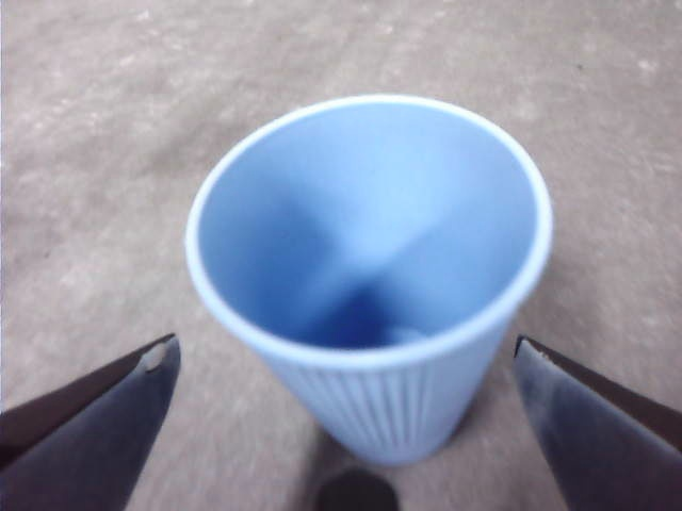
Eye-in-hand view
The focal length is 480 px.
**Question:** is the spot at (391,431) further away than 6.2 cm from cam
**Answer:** Yes

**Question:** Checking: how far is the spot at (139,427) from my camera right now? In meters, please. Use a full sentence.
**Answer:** The spot at (139,427) lies at roughly 0.107 m from the camera.

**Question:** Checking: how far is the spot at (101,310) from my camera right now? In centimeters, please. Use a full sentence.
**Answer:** The distance between the lens and the spot at (101,310) is 23.9 cm.

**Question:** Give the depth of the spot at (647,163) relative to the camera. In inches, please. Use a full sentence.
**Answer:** The spot at (647,163) has a depth from the camera of 9.8 in.

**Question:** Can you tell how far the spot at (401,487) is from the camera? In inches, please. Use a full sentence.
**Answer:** From the viewpoint of this photo, the spot at (401,487) is 6.7 in away.

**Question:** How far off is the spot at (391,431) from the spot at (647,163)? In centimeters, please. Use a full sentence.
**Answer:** The spot at (647,163) and the spot at (391,431) sit about 21.1 cm from each other.

